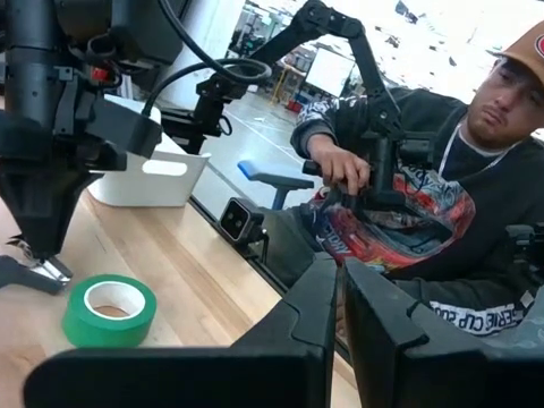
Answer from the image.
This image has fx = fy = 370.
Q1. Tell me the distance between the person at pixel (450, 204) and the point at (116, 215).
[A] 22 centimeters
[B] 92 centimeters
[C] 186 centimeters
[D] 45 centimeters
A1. [D] 45 centimeters

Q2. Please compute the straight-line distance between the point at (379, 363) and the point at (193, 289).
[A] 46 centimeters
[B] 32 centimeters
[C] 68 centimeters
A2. [B] 32 centimeters

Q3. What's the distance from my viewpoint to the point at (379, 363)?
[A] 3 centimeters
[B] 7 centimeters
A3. [B] 7 centimeters

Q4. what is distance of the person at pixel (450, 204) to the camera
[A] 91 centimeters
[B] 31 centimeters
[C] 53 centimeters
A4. [C] 53 centimeters

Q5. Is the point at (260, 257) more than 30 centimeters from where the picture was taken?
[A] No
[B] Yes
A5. [B] Yes

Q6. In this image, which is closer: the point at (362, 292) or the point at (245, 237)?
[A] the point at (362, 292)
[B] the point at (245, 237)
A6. [A] the point at (362, 292)

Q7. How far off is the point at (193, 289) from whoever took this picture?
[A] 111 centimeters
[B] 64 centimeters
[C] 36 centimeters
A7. [C] 36 centimeters

